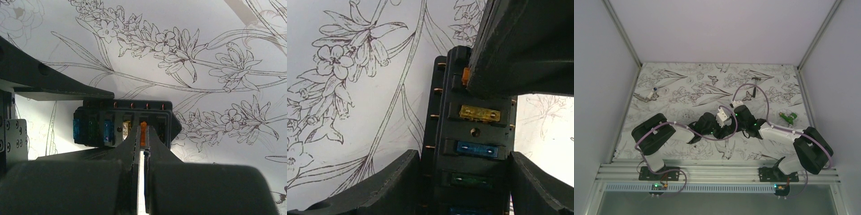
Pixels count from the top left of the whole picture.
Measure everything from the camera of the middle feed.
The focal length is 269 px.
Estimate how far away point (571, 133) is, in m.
0.17
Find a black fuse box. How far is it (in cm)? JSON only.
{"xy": [474, 164], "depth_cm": 13.0}
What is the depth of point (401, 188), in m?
0.10
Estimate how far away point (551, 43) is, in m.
0.08
